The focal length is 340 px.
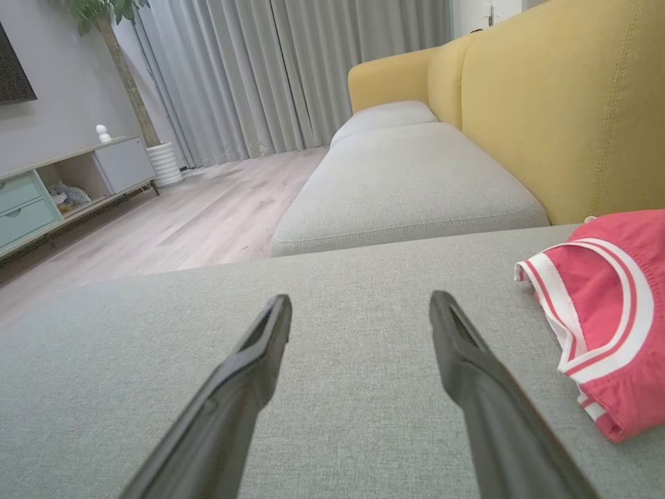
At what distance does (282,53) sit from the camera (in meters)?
3.467

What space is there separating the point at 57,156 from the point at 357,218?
7.820 ft

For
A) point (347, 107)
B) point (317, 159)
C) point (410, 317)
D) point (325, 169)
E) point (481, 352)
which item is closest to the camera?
point (481, 352)

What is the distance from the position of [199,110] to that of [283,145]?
3.058 feet

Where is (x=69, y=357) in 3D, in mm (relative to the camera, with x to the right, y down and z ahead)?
(-296, 121, 388)

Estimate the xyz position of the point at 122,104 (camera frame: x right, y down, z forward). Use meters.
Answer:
(-1.830, -1.266, 3.178)

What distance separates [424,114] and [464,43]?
0.456m

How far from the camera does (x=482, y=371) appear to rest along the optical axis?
0.074 meters

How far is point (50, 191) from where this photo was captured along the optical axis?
7.783 ft

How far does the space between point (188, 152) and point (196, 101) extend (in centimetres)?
54.5

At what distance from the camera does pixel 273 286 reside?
0.430m

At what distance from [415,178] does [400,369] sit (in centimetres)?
59.1

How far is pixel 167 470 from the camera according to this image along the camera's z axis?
0.058 m

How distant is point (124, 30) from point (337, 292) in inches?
163.72

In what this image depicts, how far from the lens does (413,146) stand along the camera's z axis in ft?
3.589

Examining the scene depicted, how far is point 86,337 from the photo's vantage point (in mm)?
420

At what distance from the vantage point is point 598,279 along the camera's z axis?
0.823ft

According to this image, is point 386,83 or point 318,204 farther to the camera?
point 386,83

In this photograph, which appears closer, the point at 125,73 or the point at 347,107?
the point at 125,73

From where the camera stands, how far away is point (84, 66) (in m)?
2.866

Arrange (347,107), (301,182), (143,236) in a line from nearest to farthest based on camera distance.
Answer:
(143,236) → (301,182) → (347,107)

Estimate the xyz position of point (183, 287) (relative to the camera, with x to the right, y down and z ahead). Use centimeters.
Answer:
(-21.0, 5.4, 49.4)
